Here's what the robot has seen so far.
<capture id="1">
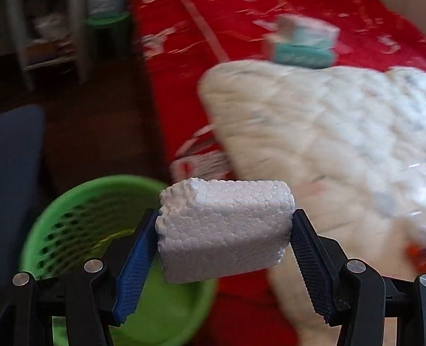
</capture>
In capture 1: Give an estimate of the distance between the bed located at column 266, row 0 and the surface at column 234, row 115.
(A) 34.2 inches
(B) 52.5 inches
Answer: A
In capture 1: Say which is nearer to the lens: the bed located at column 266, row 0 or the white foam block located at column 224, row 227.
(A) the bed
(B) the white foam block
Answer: B
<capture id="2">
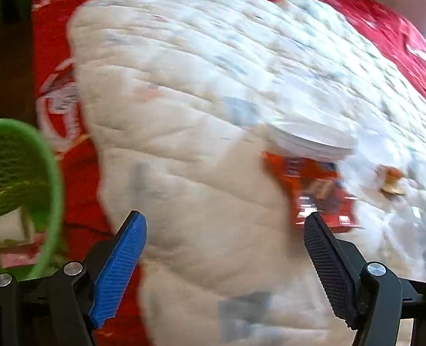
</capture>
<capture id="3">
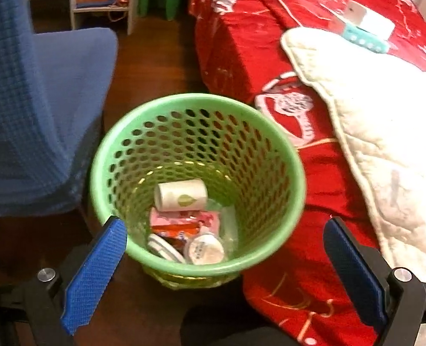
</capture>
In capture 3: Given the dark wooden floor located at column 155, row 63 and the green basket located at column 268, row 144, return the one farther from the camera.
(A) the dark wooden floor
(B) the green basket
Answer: A
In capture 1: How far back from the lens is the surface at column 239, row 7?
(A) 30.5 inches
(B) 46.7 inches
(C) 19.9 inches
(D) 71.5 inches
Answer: A
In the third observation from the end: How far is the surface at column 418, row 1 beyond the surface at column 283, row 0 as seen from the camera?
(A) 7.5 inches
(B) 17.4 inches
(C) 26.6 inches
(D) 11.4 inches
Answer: D
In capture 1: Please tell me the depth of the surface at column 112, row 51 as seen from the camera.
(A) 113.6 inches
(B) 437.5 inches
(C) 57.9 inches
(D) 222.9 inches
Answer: C
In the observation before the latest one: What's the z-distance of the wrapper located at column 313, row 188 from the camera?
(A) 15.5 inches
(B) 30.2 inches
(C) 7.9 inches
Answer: C
